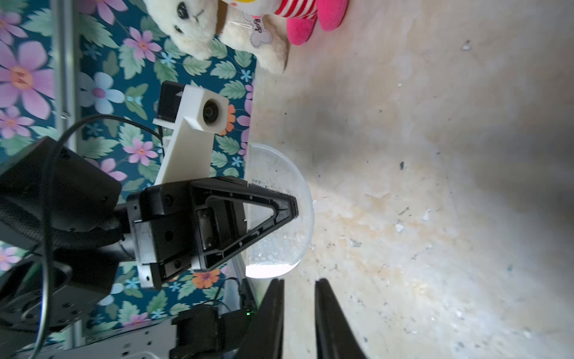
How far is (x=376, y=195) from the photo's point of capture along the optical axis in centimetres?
17.7

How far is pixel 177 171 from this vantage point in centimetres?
15.3

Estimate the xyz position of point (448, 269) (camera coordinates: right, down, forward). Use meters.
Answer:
(0.098, 0.056, 0.128)

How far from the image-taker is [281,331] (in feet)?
0.28

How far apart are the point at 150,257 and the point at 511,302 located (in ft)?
0.67

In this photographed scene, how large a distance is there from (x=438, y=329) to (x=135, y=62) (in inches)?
28.91

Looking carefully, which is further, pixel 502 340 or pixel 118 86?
pixel 118 86

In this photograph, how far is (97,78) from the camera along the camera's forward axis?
491mm

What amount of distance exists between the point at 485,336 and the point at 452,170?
89 millimetres

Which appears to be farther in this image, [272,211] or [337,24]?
[337,24]

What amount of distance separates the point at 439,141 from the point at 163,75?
25.80 inches

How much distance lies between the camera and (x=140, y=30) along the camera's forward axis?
0.50 m

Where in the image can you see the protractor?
(275, 162)

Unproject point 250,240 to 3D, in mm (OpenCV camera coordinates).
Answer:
(-32, 45, 147)

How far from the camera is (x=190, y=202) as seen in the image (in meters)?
0.14

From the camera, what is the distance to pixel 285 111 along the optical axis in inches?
13.68

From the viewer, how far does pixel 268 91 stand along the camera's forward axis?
0.42 metres

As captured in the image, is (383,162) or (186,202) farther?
(383,162)
